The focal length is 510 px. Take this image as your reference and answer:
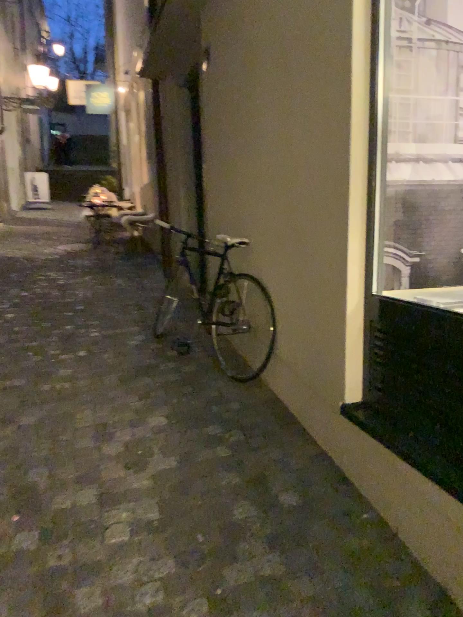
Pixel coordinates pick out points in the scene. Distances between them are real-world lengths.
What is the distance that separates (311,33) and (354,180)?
2.32 ft

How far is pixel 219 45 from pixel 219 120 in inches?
19.2

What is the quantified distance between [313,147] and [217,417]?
145cm

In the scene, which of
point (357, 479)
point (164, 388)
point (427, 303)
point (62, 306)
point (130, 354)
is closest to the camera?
point (427, 303)

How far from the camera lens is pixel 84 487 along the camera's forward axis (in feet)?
7.03

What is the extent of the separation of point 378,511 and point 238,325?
153cm

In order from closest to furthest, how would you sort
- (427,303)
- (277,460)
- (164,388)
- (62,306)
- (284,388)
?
(427,303) → (277,460) → (284,388) → (164,388) → (62,306)

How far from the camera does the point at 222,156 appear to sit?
11.5 ft

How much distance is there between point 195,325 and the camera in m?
3.94

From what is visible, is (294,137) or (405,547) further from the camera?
(294,137)

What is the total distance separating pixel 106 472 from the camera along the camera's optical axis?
7.36ft

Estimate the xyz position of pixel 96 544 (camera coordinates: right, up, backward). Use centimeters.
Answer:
(-48, -86, -181)

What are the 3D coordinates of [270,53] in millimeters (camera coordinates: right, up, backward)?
(199, 1254, -2576)

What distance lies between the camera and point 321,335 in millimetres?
2219

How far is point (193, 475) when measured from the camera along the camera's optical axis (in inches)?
87.0

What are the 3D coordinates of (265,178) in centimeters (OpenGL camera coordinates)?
(19, 66, -273)

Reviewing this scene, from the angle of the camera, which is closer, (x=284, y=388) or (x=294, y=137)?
(x=294, y=137)

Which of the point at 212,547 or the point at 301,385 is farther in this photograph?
the point at 301,385

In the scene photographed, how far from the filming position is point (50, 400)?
2936 millimetres

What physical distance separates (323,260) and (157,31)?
3.45 metres

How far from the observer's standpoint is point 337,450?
2168 mm

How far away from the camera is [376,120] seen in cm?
195

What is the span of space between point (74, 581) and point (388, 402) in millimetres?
1233
